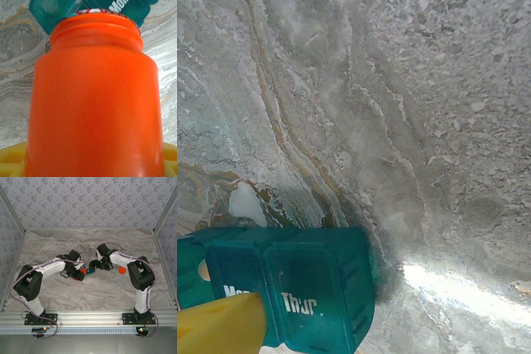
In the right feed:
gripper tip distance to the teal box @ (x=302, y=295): 3.2 cm
